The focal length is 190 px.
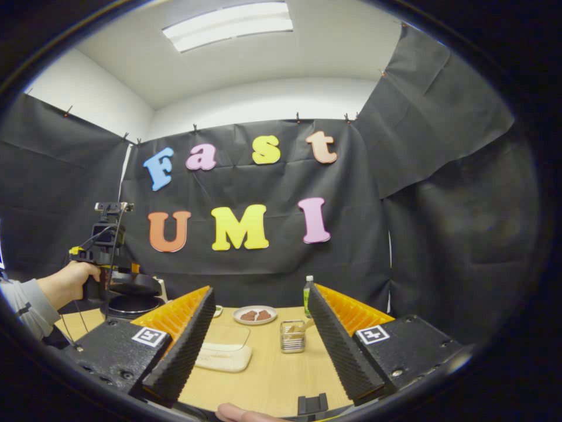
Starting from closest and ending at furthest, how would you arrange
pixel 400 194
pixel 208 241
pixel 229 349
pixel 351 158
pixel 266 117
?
1. pixel 229 349
2. pixel 400 194
3. pixel 208 241
4. pixel 351 158
5. pixel 266 117

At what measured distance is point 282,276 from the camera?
1029 millimetres

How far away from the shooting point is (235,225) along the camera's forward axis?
1.130 meters

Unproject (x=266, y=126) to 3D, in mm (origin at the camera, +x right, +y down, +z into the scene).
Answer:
(-94, -752, 1332)

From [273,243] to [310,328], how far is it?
605 mm

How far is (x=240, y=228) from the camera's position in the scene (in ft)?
3.690

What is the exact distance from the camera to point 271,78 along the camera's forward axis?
2.110 m

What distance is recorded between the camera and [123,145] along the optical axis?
3.464ft

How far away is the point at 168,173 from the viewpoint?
3.866ft

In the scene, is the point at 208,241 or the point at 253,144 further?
the point at 253,144

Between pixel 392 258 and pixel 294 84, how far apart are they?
100.86 inches

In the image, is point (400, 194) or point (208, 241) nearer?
point (400, 194)

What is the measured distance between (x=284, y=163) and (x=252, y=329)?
1.116 meters

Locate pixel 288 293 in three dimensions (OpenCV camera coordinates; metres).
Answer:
(0.058, 0.541, 0.998)

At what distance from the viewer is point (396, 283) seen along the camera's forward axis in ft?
2.957

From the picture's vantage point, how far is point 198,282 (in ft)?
3.234

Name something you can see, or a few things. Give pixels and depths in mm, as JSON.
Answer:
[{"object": "chopstick holder", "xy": [293, 336], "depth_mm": 429}, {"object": "flat container", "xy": [225, 351], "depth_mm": 386}]

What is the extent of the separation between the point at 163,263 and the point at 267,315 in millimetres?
756
